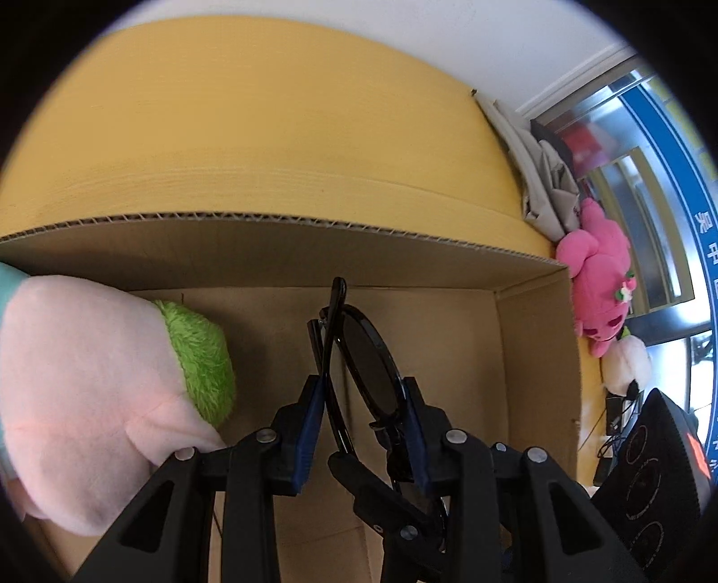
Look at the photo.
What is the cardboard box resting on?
A yellow surface

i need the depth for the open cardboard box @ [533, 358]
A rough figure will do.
20 cm

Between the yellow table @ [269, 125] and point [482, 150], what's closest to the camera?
the yellow table @ [269, 125]

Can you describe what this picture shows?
A black gripper holds a pair of dark glasses over an open cardboard box with a pale pink and green plush toy in it, while a bright pink plush toy and some folded cloth sit beyond the box on a yellow surface.

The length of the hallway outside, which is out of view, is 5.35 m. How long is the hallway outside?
The hallway outside is 5.35 m long.

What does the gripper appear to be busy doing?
Handling glasses over a box

